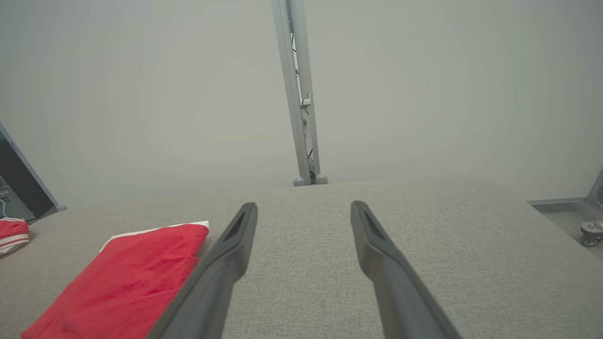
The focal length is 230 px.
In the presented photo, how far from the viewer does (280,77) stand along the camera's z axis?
2.094 feet

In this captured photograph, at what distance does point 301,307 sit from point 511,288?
0.219m

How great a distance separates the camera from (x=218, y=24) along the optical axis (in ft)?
1.908

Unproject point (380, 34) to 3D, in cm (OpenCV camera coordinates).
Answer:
(19.8, -38.3, 57.2)

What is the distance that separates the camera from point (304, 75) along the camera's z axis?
2.093 ft

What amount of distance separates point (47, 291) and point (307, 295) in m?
0.365

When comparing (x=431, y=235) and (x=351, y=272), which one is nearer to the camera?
(x=351, y=272)

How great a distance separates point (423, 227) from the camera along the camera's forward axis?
1.071ft

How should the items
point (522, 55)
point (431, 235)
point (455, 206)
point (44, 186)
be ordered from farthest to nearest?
point (44, 186) > point (522, 55) > point (455, 206) > point (431, 235)

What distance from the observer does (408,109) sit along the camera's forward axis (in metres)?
0.660

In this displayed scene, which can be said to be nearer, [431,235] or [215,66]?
[431,235]

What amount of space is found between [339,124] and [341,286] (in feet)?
1.760

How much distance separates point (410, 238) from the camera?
12.19 inches

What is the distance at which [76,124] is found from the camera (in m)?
0.722

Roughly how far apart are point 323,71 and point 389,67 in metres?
0.173

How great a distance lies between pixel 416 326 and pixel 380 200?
1.180 ft

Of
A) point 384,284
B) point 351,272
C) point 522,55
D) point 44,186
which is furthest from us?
point 44,186

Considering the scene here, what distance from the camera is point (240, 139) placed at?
2.395 feet

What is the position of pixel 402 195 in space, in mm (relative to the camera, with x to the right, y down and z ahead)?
(179, 13, 410)

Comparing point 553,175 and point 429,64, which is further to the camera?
point 553,175

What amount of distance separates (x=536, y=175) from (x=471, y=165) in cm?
23.3

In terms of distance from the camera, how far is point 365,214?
0.097 metres

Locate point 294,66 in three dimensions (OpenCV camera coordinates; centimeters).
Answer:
(-1.7, -32.9, 62.8)
